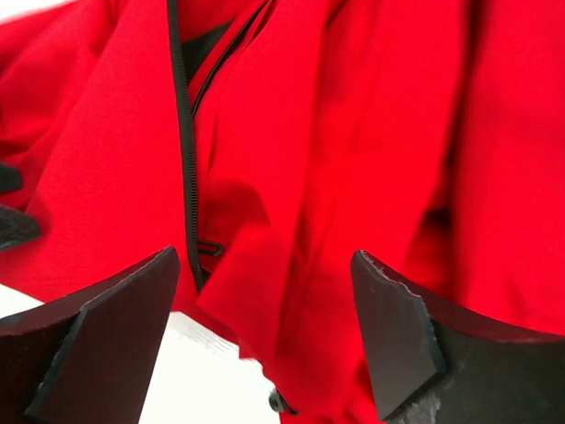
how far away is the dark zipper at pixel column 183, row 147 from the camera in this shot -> It's 19.3 cm away.
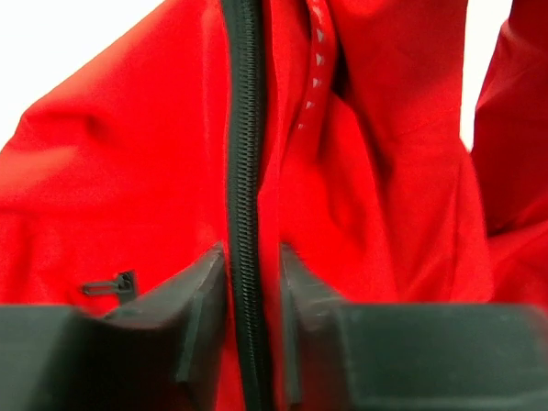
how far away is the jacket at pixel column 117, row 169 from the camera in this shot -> It's 22.0 cm away.
